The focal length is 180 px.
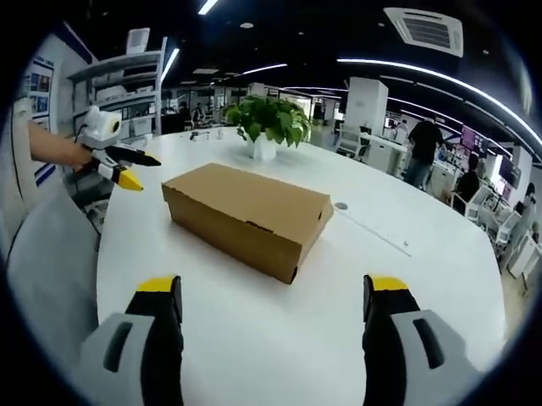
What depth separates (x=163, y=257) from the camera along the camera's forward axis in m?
0.26

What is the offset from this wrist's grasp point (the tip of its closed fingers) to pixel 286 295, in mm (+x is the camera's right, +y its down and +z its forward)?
(11, 84, 106)

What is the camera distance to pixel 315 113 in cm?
567.8

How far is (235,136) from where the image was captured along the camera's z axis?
50.21 inches

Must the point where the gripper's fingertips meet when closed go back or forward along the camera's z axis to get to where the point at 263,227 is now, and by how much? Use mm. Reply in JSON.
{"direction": "forward", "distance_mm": 98}

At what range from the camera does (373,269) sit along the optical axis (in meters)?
0.28

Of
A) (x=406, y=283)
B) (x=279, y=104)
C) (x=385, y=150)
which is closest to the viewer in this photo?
(x=406, y=283)

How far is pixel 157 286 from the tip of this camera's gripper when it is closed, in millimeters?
91

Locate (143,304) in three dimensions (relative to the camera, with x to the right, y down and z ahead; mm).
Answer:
(-65, 53, 62)

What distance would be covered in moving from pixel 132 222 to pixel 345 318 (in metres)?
0.47

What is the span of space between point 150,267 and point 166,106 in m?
7.16

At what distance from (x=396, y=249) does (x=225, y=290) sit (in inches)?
14.25

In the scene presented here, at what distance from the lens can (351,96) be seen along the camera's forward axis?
4554 mm

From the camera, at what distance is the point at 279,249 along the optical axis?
22.2 centimetres

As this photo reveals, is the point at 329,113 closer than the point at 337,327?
No

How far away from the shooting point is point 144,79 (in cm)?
236.3

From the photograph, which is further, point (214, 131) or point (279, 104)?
point (214, 131)

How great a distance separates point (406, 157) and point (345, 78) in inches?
164.32

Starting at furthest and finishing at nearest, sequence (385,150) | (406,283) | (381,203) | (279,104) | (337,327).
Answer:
1. (385,150)
2. (279,104)
3. (381,203)
4. (406,283)
5. (337,327)

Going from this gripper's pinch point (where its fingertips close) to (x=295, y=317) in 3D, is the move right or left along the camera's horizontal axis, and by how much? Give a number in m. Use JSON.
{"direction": "right", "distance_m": 0.021}

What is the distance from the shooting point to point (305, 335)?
0.18 meters

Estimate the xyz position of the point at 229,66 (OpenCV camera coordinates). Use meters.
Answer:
(-1.456, -4.588, 4.729)

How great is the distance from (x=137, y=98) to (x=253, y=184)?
2.53m

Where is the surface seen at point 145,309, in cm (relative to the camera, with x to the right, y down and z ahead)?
(-6.1, 5.4, 5.8)

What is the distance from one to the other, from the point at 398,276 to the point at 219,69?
23.161 ft

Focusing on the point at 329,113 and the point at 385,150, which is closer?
the point at 385,150

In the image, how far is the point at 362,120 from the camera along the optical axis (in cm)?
456.1
